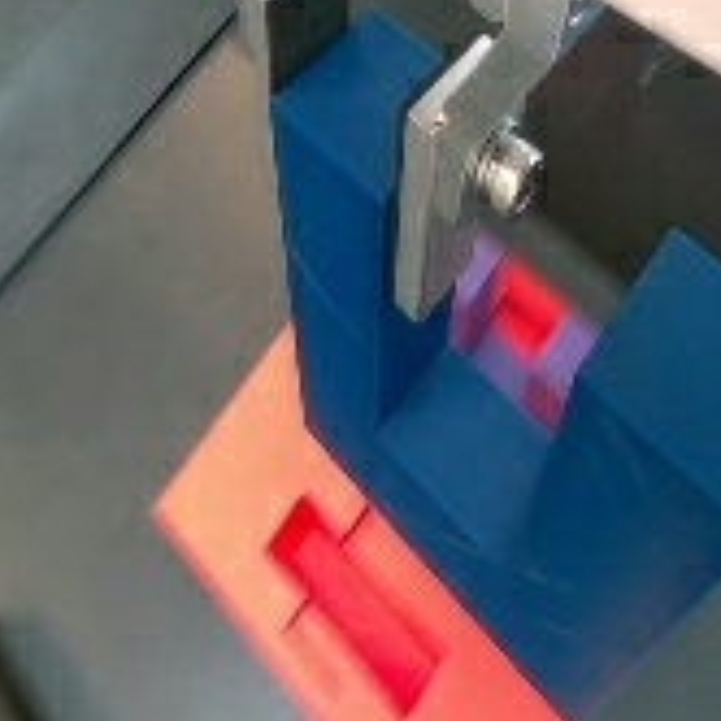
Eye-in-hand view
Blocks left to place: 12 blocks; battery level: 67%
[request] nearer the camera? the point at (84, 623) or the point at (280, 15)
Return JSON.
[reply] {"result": "point at (280, 15)"}
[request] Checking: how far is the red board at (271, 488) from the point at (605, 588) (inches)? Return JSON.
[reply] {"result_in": 10.9}
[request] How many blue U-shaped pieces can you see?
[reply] Just one.
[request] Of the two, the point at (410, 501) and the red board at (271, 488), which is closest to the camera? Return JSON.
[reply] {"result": "point at (410, 501)"}
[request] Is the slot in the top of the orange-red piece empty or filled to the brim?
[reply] The slot isn't filled to the brim; it's a visible recess.
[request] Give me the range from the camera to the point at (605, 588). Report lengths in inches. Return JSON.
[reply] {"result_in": 5.4}
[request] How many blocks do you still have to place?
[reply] I still have 12 blocks left to place.
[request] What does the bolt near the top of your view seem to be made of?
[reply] It seems to be made of shiny metal.
